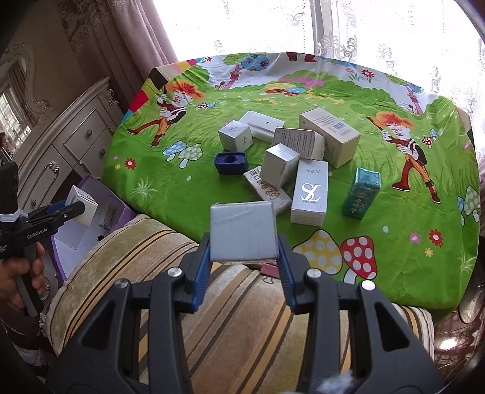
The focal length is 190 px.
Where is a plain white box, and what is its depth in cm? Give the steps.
Location: (243, 229)
Opposite edges: (210, 233), (276, 229)
Size in pixels = sqrt((276 - 210)^2 + (233 - 229)^2) = 66 px
True size ≈ 3.7 cm
Depth = focal length * true size / size in pixels = 190 * 3.7 / 66 = 10.7 cm
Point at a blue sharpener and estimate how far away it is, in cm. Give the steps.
Location: (229, 163)
Opposite edges: (214, 163), (247, 163)
Size in pixels = 247 - 214 = 33 px
True size ≈ 5.2 cm
Depth = focal length * true size / size in pixels = 190 * 5.2 / 33 = 29.9 cm
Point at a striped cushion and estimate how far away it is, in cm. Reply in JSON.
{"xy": [245, 341], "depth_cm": 10.8}
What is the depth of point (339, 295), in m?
0.06
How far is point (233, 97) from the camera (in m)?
0.47
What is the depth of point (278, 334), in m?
0.11
